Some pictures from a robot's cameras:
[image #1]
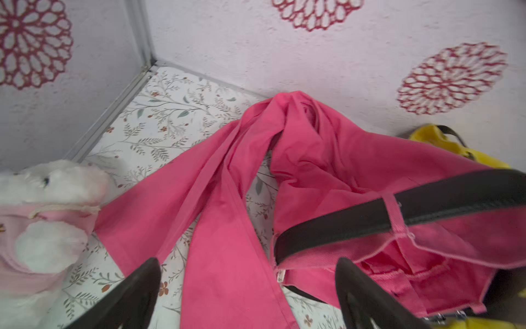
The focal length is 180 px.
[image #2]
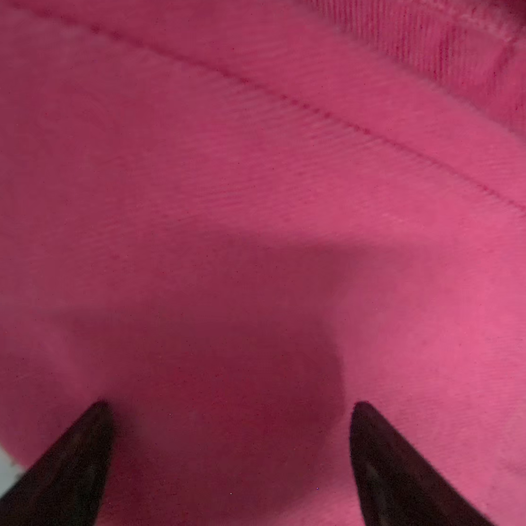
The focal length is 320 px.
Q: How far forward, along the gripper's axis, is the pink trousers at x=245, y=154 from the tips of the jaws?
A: 2.0 cm
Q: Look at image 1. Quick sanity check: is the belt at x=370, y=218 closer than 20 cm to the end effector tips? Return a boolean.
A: true
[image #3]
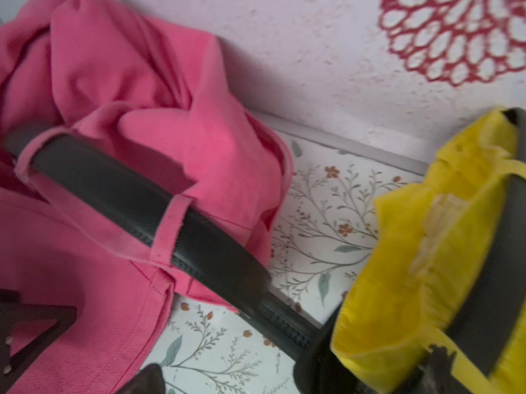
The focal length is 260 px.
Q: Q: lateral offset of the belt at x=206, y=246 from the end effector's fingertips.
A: 5.9 cm left
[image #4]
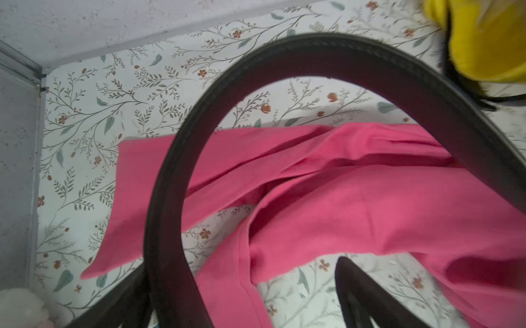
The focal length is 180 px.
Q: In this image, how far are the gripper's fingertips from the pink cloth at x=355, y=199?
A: 15.6 cm
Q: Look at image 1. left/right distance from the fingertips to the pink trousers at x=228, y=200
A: 3.8 cm left
